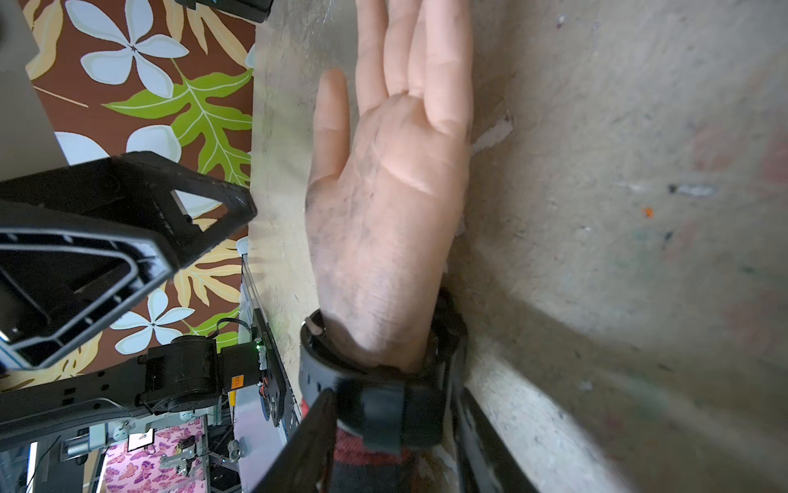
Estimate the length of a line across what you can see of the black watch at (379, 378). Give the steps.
True size ≈ 5.9 cm
Edge pixels: (301, 389), (454, 368)
Size in pixels = sqrt((454 - 301)^2 + (389 - 368)^2) = 154 px
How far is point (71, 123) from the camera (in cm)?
45.7
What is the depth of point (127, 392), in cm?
33.2
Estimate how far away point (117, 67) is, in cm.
46.5
